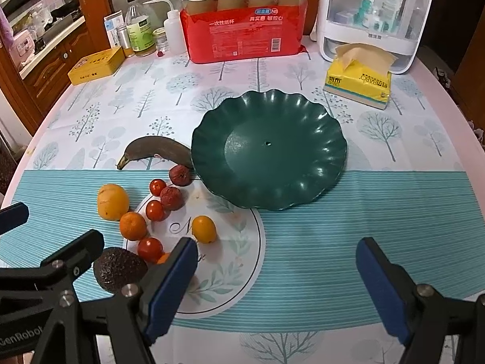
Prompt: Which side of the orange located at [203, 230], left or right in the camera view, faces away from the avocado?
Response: Right.

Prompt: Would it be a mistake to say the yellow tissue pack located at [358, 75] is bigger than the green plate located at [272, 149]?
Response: Yes.

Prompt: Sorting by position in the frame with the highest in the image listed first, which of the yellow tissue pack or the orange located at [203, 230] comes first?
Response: The yellow tissue pack.

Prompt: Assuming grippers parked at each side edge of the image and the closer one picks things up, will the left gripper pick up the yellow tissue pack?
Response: No.

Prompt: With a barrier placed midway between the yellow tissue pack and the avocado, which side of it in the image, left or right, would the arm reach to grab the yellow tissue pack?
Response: Right.

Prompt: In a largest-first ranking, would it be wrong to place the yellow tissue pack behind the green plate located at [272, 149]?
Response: No.

